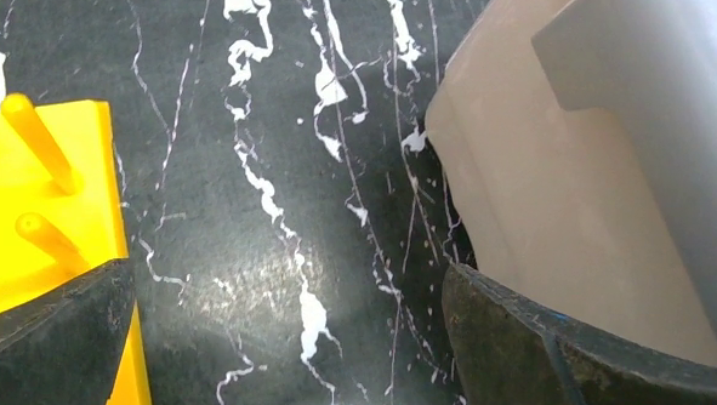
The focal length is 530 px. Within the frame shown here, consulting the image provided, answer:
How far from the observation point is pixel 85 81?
8.57 inches

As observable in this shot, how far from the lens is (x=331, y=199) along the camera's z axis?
0.775 ft

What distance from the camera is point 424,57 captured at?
270mm

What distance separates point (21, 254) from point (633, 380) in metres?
0.18

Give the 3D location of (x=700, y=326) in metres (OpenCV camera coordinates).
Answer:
(0.073, 0.027, 0.120)

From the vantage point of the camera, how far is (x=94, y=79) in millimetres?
219

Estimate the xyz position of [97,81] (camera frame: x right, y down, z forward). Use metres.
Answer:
(-0.115, -0.053, 0.219)

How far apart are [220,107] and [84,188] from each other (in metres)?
0.07

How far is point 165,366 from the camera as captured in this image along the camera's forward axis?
19.8cm

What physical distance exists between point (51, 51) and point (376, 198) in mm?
159

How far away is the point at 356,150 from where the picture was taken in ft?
0.81

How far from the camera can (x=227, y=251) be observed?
8.54 inches

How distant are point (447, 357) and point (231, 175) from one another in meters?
0.12

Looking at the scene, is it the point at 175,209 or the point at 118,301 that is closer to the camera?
the point at 118,301

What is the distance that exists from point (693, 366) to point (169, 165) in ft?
0.63

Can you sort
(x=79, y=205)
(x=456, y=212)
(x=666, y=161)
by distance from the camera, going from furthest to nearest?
1. (x=456, y=212)
2. (x=79, y=205)
3. (x=666, y=161)

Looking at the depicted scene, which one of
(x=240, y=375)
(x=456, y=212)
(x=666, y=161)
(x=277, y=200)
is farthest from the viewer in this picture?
(x=456, y=212)

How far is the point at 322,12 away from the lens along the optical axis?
0.854 ft

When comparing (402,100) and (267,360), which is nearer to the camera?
(267,360)

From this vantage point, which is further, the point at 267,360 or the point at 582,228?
the point at 267,360

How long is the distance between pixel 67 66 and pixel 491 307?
203 mm

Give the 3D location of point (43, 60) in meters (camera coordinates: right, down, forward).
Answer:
(-0.138, -0.063, 0.215)

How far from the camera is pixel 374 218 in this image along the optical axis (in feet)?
0.79
